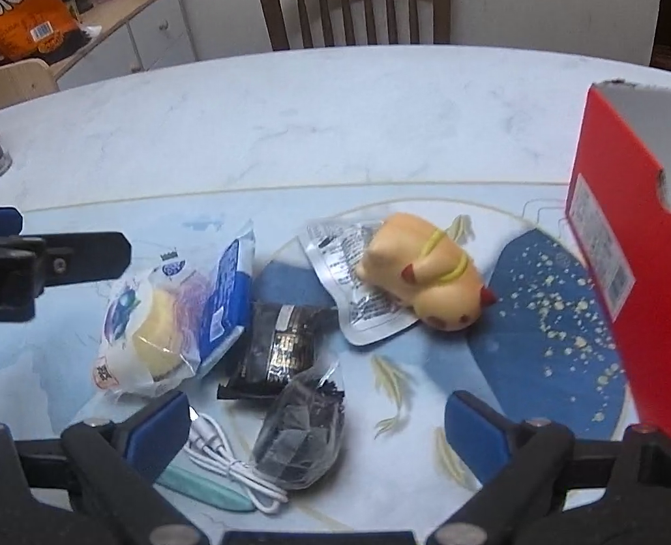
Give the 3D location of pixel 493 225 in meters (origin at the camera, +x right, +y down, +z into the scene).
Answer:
(0.114, -0.034, 0.336)

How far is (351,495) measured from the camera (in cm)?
21.8

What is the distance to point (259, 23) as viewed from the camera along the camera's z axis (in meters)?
1.141

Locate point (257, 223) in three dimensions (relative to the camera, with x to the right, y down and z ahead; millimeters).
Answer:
(-59, -37, 362)

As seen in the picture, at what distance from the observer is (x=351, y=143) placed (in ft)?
1.395

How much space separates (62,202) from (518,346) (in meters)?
0.423

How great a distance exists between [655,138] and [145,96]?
0.565m

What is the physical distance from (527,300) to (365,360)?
10.9 centimetres

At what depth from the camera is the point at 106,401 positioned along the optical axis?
0.872 ft

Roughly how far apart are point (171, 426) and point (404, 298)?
0.178m

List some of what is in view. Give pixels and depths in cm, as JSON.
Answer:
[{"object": "yellow toy", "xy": [421, 279], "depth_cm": 25.0}, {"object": "red box", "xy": [658, 282], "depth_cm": 20.5}, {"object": "silver packet", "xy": [352, 282], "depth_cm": 29.4}]

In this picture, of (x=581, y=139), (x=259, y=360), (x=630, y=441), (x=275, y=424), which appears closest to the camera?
(x=630, y=441)

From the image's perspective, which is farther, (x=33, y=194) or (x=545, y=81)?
(x=545, y=81)

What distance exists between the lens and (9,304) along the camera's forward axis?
0.109 m

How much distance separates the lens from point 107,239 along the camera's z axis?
169mm

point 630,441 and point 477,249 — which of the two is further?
point 477,249

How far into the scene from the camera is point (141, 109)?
0.541m

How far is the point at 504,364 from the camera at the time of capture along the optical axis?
10.15 inches
